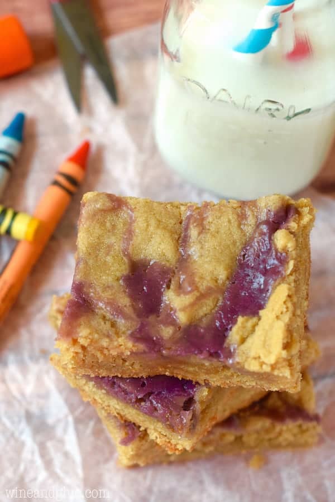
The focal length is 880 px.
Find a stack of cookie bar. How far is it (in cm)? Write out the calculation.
Location: (191, 326)
Edge pixels: (139, 199), (242, 451)
Size in the image = sqrt((242 - 139)^2 + (451 - 199)^2) = 272 px
Physical size: about 7.8 cm
Distance = focal length * physical size / size in the image = 880 * 7.8 / 272 = 25.2 cm
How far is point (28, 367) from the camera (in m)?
0.311
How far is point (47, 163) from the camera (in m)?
0.347
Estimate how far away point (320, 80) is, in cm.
27.9
